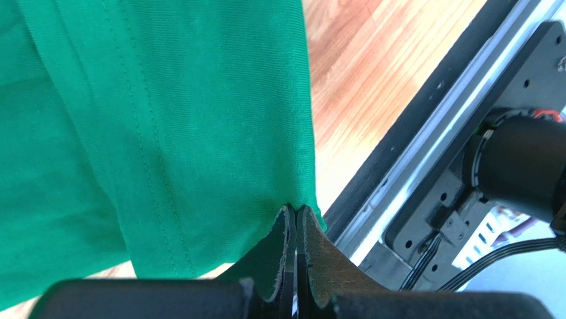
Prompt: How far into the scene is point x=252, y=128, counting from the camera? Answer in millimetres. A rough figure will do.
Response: 145 millimetres

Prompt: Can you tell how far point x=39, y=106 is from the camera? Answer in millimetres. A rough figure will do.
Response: 135 millimetres

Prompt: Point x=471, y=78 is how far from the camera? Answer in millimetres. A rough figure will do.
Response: 256 millimetres

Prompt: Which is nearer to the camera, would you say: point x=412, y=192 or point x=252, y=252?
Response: point x=252, y=252

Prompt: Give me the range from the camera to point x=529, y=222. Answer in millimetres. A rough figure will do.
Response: 306 millimetres

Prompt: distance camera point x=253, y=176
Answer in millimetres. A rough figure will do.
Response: 150 millimetres

